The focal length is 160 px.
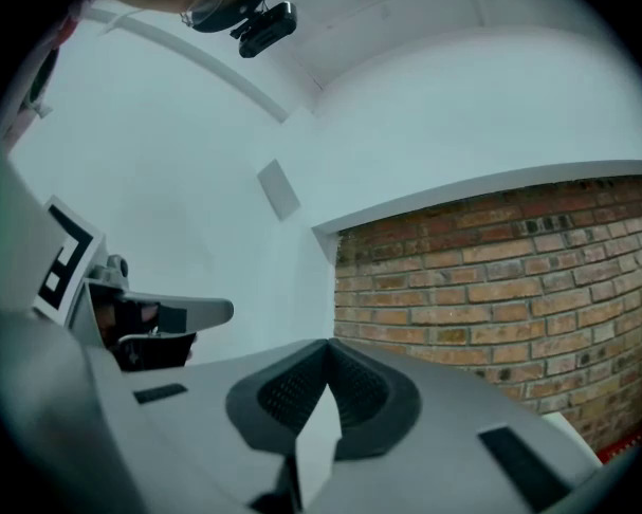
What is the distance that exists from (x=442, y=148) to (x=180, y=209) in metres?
0.837

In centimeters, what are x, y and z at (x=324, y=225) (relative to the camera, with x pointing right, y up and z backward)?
(1.2, 12.4, -62.7)

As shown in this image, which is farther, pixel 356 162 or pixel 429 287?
pixel 356 162

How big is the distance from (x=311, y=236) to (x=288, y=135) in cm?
49.0

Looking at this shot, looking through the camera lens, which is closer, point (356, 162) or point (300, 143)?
point (356, 162)

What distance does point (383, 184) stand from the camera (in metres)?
0.467

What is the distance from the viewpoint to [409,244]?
1.685 feet

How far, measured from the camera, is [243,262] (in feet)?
1.836

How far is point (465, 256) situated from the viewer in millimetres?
383

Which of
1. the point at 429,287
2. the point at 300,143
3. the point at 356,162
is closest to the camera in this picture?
the point at 429,287

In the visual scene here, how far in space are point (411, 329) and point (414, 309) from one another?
6.4 centimetres

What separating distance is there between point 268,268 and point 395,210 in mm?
521

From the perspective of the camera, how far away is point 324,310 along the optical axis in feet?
2.008

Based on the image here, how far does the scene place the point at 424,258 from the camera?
1.539ft

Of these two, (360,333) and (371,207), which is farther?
(360,333)

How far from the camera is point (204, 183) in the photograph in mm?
481

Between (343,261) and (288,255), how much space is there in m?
0.235

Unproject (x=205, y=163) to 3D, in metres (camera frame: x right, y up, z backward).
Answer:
(-0.440, 0.357, -0.487)

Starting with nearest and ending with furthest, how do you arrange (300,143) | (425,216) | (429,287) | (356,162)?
(429,287), (425,216), (356,162), (300,143)

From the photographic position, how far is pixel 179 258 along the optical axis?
0.397m

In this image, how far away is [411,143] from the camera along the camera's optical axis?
0.424 metres

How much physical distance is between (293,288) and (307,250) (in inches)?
6.26

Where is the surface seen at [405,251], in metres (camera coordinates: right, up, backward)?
(0.295, 0.021, -0.517)
